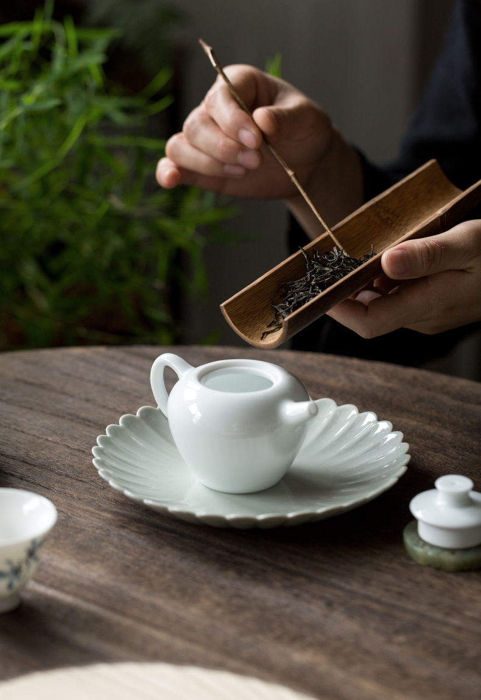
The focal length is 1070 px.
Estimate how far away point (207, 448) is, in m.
0.59
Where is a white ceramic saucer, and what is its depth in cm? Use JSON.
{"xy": [297, 499], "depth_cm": 59.4}
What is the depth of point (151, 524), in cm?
58.3
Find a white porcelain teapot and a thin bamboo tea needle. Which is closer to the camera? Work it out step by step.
White porcelain teapot: at (234, 420), depth: about 57.7 cm
Thin bamboo tea needle: at (266, 140), depth: about 78.7 cm
Compare the depths: 57.7 < 78.7
Closer to the camera: white porcelain teapot
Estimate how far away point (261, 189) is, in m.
0.93
